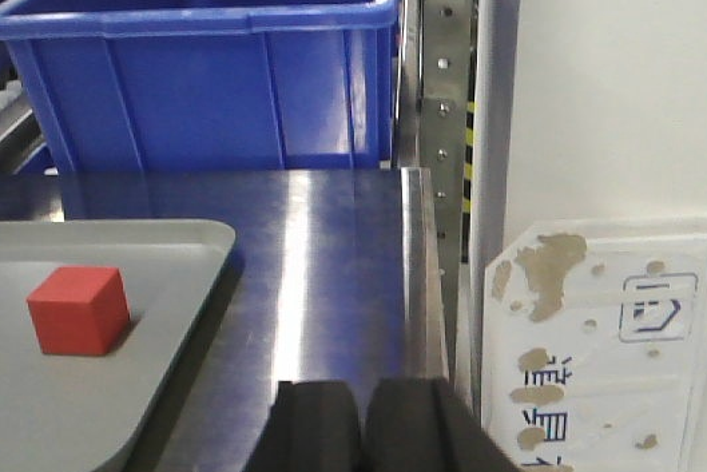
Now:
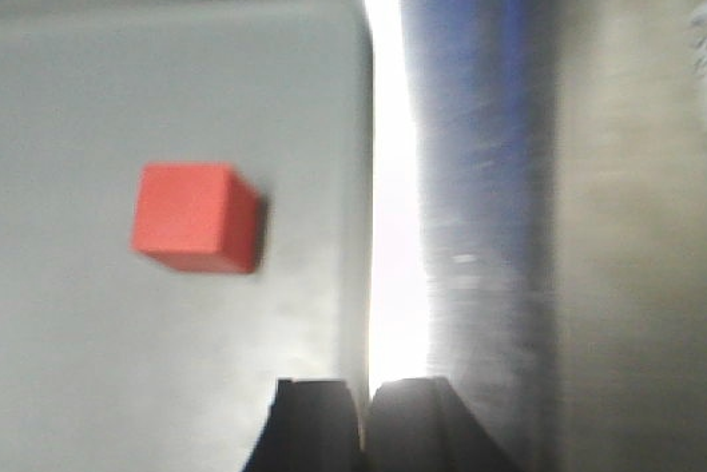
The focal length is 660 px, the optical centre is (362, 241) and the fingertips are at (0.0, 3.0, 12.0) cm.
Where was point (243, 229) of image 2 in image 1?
[110, 322]
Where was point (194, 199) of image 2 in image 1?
[84, 281]
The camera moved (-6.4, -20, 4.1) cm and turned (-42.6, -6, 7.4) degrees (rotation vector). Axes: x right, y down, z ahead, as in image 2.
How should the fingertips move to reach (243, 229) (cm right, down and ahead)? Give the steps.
Same point in image 1: (110, 322)
Lens distortion: small
With the camera's turn undone = (110, 322) rotated by (42.6, 6, -7.4) degrees = (127, -185)
Shift in y = -185 − 229 = -414 px
Pixels from centre = -185 − 241 = -426 px
Depth = (focal length × move down − pixels from centre × move ahead) / shift = (660 × (-20) − (-426) × 4.1) / (-414) = (-13200 − (-1746.6)) / (-414) = -11453.4 / (-414) = 27.7 cm
Right of the camera = (x − centre x) × depth / focal length = (243 − 362) × 27.7 / 660 = -5.0 cm
Down from the camera = (y − centre y) × depth / focal length = (229 − 241) × 27.7 / 660 = -0.5 cm
From the fingertips = (right, down, depth) − fingertips = (-5.0, -0.5, 27.7) − (0.0, 3.0, 12.0) = (-5.0, -3.5, 15.7) cm
Would the fingertips close on that exact spot? no
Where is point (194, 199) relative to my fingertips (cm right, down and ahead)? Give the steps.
Same point in image 1: (84, 281)
Lens distortion: small
With the camera's turn undone = (84, 281) rotated by (42.6, 6, -7.4) degrees = (78, -237)
Shift in y = -237 − 199 = -436 px
Pixels from centre = -237 − 241 = -478 px
Depth = (focal length × move down − pixels from centre × move ahead) / shift = (660 × (-20) − (-478) × 4.1) / (-436) = (-13200 − (-1959.8)) / (-436) = -11240.2 / (-436) = 25.8 cm
Right of the camera = (x − centre x) × depth / focal length = (194 − 362) × 25.8 / 660 = -6.6 cm
Down from the camera = (y − centre y) × depth / focal length = (199 − 241) × 25.8 / 660 = -1.6 cm
From the fingertips = (right, down, depth) − fingertips = (-6.6, -1.6, 25.8) − (0.0, 3.0, 12.0) = (-6.6, -4.6, 13.8) cm
Would the fingertips close on that exact spot? no
